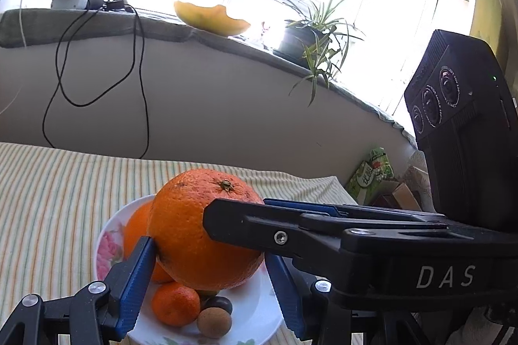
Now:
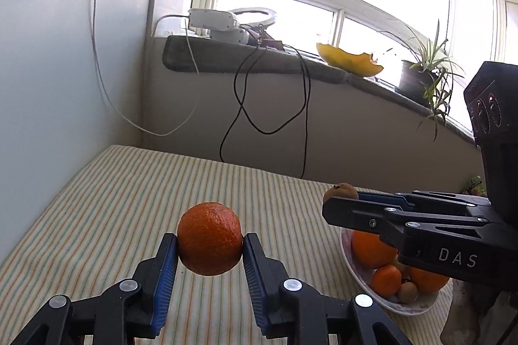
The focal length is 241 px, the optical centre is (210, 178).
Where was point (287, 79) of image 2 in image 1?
[117, 42]
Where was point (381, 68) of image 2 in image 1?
[246, 24]
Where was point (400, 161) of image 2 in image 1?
[273, 131]
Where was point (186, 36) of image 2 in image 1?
[20, 9]
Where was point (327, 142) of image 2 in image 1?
[171, 111]
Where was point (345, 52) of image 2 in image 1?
[194, 6]
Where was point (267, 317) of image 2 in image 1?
on the gripper
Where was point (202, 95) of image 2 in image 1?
[29, 70]
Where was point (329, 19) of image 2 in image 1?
out of view
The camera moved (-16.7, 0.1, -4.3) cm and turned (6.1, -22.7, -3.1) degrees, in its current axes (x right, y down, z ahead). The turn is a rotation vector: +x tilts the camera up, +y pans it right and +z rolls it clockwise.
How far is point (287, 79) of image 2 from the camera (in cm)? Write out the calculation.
Same point in image 1: (117, 42)
Lens distortion: too large to triangulate
Depth ≈ 47.5 cm
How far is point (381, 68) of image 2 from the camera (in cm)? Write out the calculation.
Same point in image 1: (246, 24)
Lens distortion: too large to triangulate
Depth ≈ 43.7 cm
